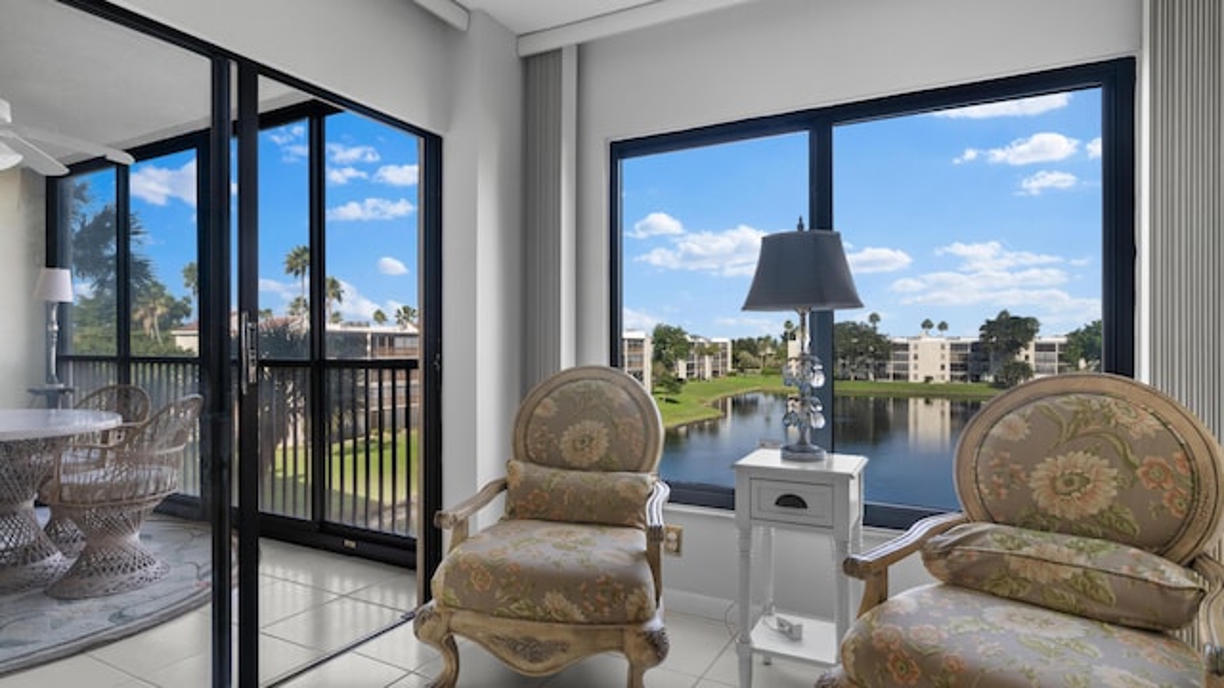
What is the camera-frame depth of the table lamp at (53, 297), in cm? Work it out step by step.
Edges: (49, 267), (58, 384)
True size across the view ≈ 30.4 cm
Size in the image = √((58 − 49)² + (384 − 267)²) = 117 px
Focal length ≈ 640 px
Distance from the camera = focal length × true size ÷ size in the image = 640 × 30.4 ÷ 117 = 166.3 cm
